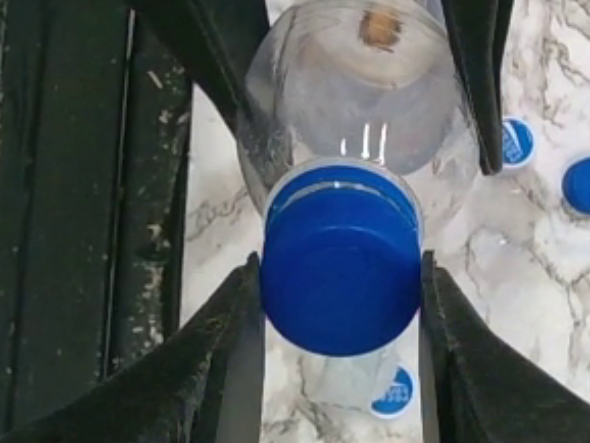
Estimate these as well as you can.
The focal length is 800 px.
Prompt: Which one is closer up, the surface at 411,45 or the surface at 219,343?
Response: The surface at 219,343.

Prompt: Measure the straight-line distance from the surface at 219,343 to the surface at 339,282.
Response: 3.9cm.

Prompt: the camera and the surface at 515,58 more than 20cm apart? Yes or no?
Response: Yes.

